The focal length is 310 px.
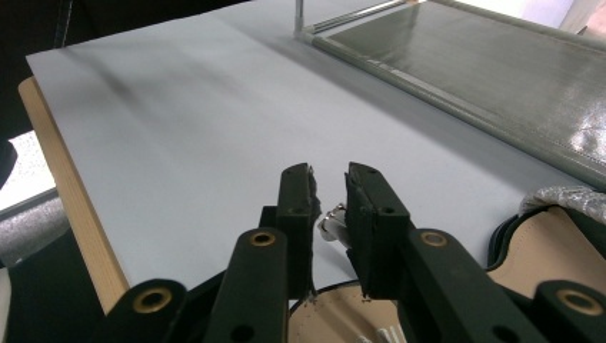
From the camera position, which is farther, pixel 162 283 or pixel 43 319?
pixel 43 319

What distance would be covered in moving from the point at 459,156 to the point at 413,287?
0.685 ft

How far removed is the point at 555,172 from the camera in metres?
0.236

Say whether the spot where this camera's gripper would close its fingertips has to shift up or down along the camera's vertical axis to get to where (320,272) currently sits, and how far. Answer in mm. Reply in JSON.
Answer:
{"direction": "down", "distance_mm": 53}

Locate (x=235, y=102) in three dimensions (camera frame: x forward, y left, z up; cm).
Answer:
(30.2, 6.5, 6.7)

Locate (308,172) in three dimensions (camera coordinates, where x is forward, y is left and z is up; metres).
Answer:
(0.105, -0.002, 0.000)

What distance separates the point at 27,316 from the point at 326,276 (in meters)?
0.263

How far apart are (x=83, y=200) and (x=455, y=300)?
253 millimetres

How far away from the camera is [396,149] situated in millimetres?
255

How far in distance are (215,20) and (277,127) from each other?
26.4cm

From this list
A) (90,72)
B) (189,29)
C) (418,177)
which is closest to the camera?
(418,177)

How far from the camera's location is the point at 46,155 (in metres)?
0.260

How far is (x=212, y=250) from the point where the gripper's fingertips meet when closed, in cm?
11.2

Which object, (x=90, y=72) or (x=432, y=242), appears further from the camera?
(x=90, y=72)

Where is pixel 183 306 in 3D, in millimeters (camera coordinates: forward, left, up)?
(55, 21, -24)

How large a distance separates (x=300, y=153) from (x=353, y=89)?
10.8cm

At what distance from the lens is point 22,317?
259 mm

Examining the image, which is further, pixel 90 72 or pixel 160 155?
pixel 90 72

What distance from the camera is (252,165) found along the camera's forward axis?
0.244 meters

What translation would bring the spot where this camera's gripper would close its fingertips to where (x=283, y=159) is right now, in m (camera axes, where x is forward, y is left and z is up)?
(0.135, 0.024, 0.016)

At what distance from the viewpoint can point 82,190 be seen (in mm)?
231

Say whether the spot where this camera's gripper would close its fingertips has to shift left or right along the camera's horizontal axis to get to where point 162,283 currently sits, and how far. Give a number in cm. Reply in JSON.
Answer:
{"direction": "left", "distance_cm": 3.6}

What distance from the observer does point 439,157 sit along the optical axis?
0.248m

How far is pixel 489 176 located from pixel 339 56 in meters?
0.210

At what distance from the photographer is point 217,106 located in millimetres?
297

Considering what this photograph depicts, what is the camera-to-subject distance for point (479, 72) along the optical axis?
1.100 feet

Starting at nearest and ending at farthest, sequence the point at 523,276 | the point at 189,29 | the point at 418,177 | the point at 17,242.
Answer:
the point at 523,276 → the point at 418,177 → the point at 189,29 → the point at 17,242
